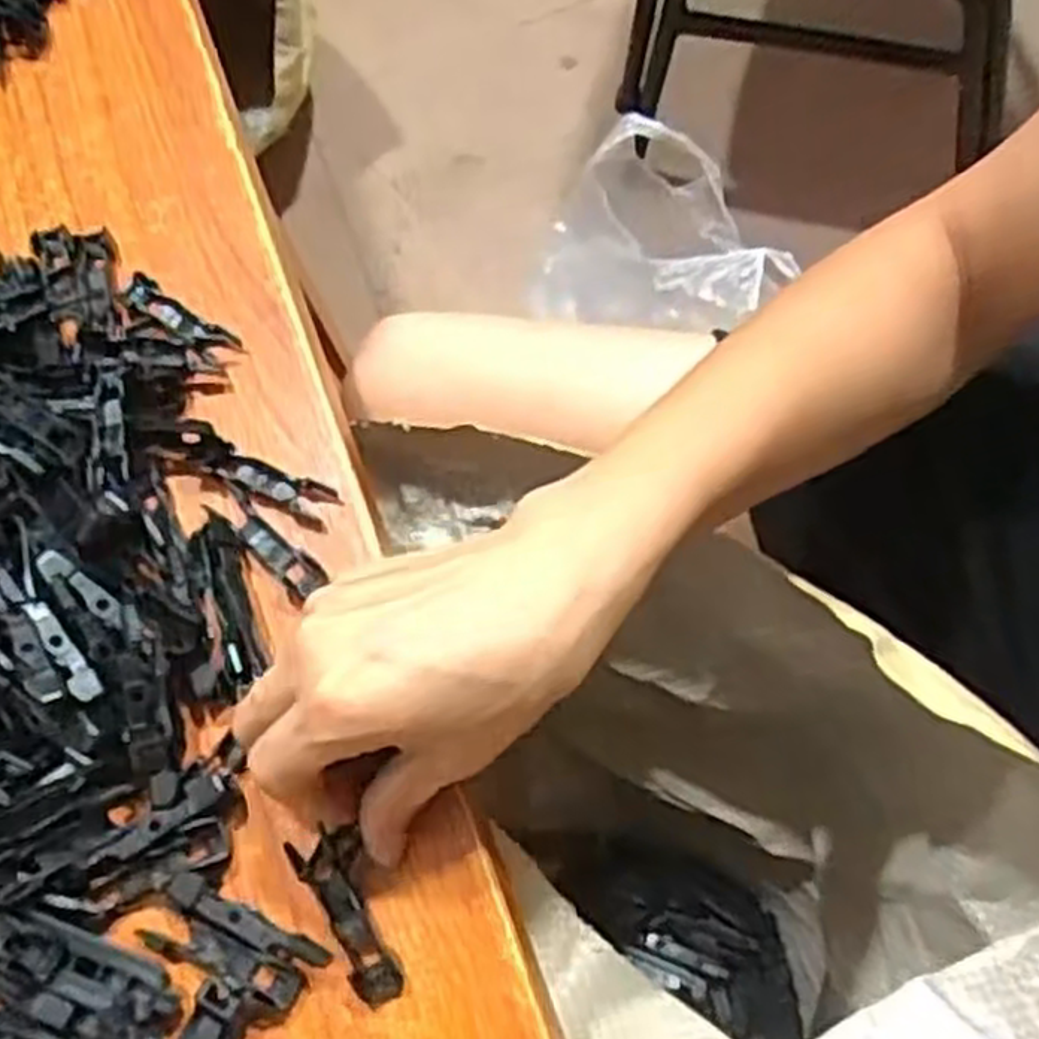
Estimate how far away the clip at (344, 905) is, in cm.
33.2
